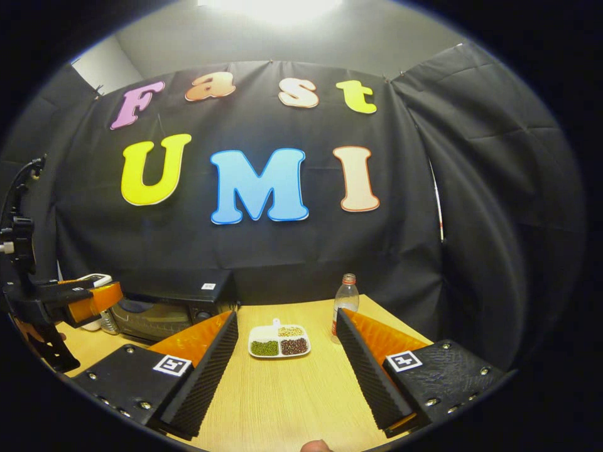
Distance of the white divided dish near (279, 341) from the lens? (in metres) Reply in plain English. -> The estimated depth of the white divided dish near (279, 341) from the camera is 0.440 m.
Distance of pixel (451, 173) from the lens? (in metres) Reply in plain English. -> The estimated depth of pixel (451, 173) from the camera is 0.651 m.
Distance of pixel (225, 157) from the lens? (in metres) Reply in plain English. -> The estimated depth of pixel (225, 157) from the camera is 0.617 m.
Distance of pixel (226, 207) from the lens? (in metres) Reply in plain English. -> The estimated depth of pixel (226, 207) from the camera is 0.617 m.
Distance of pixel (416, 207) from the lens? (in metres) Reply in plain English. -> The estimated depth of pixel (416, 207) from the camera is 0.738 m.
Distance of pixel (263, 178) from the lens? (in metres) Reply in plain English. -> The estimated depth of pixel (263, 178) from the camera is 0.641 m.
